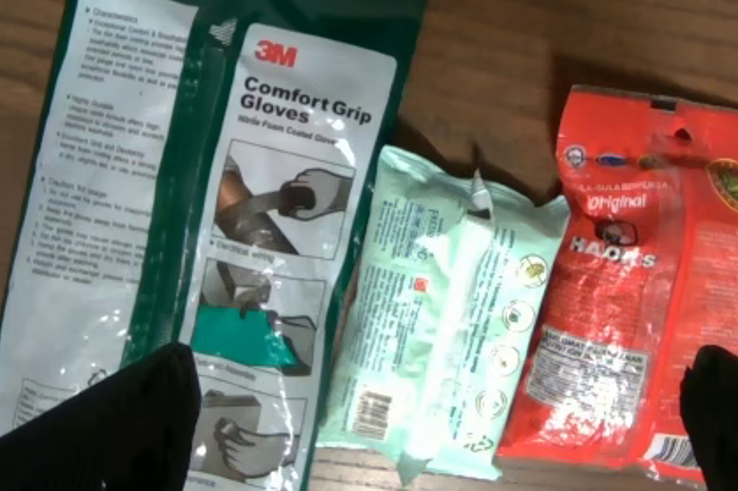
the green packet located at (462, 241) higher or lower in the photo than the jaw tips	higher
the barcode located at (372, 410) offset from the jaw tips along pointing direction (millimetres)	93
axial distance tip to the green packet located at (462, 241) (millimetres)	120
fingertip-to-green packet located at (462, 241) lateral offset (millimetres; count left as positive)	-10
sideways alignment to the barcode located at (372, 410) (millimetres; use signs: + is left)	25
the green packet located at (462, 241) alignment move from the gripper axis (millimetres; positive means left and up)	-10, -50
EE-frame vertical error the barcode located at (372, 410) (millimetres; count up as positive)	-114
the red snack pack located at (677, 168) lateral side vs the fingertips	right
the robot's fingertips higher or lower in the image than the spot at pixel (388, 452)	higher
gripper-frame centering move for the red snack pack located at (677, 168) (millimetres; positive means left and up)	-98, -27
